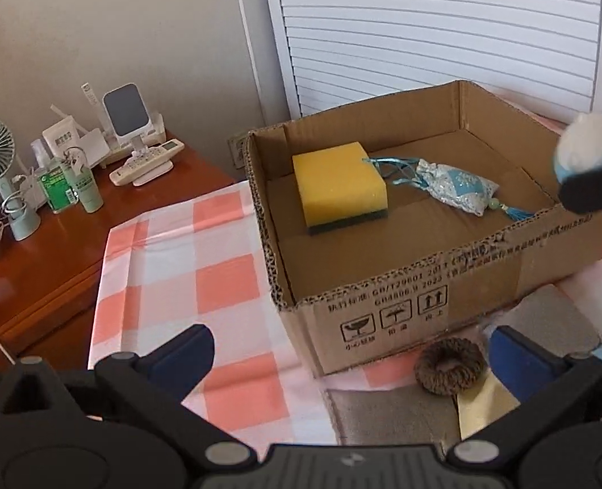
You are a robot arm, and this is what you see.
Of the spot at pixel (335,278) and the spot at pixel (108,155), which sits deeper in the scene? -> The spot at pixel (108,155).
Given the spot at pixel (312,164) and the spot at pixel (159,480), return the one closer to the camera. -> The spot at pixel (159,480).
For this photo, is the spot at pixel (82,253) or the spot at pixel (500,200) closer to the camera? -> The spot at pixel (500,200).
